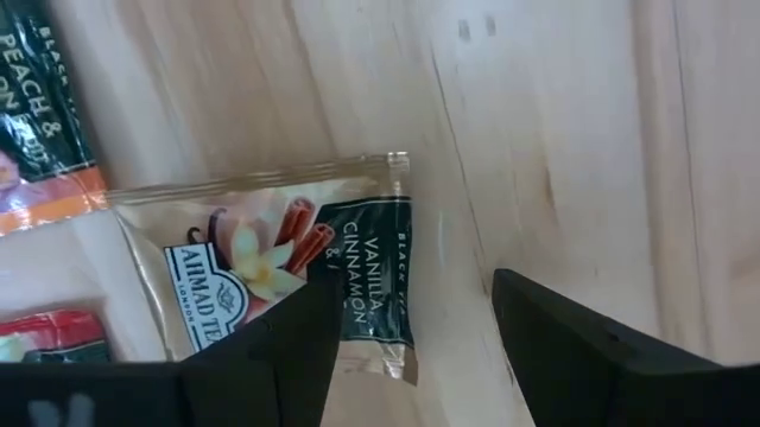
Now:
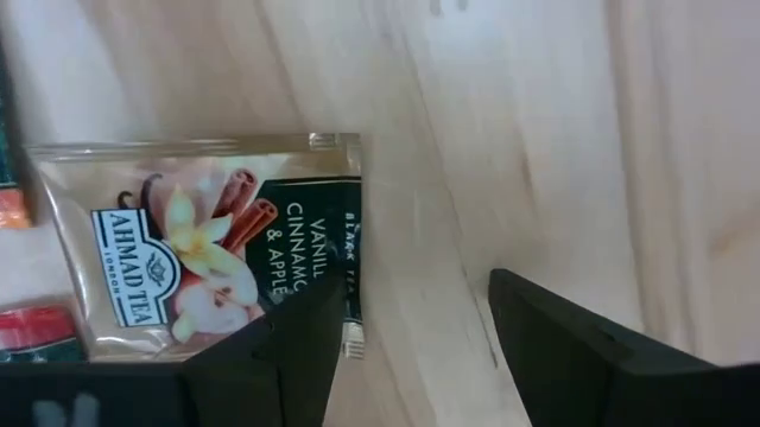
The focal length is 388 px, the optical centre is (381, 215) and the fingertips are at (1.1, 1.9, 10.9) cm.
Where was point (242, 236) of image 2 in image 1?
[304, 259]
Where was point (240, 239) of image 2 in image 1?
[301, 261]
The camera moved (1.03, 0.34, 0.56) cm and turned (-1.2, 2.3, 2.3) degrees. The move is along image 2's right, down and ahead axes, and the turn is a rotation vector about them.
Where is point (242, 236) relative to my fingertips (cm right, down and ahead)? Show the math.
Same point in image 1: (304, 259)
Lens distortion: small
Without the rotation = (304, 259) rotated by (1.2, -2.3, -2.3) degrees = (290, 255)
Shift in x = 290 - 242 = 48 px
Pixels from centre = 290 - 381 = -91 px
Depth = (focal length * move right - pixels from centre * move ahead) / shift = (388 * 1.03 - (-91) * 0.56) / 48 = (399.64 - (-50.96)) / 48 = 450.6 / 48 = 9.4 cm
Right of the camera = (x - centre x) * depth / focal length = (242 - 381) * 9.4 / 388 = -3.4 cm
Down from the camera = (y - centre y) * depth / focal length = (236 - 215) * 9.4 / 388 = 0.5 cm
Offset = (right, down, depth) - fingertips = (-3.4, 0.5, 9.4) - (1.1, 1.9, 10.9) = (-4.5, -1.4, -1.5) cm
Between the fingers? maybe
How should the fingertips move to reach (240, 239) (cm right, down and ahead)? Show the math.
Same point in image 1: (301, 261)
Lens distortion: small
Without the rotation = (301, 261) rotated by (1.2, -2.3, -2.3) degrees = (287, 257)
Shift in x = 287 - 240 = 47 px
Pixels from centre = 287 - 381 = -94 px
Depth = (focal length * move right - pixels from centre * move ahead) / shift = (388 * 1.03 - (-94) * 0.56) / 47 = (399.64 - (-52.64)) / 47 = 452.28 / 47 = 9.6 cm
Right of the camera = (x - centre x) * depth / focal length = (240 - 381) * 9.6 / 388 = -3.5 cm
Down from the camera = (y - centre y) * depth / focal length = (239 - 215) * 9.6 / 388 = 0.6 cm
Offset = (right, down, depth) - fingertips = (-3.5, 0.6, 9.6) - (1.1, 1.9, 10.9) = (-4.6, -1.3, -1.3) cm
Between the fingers? maybe
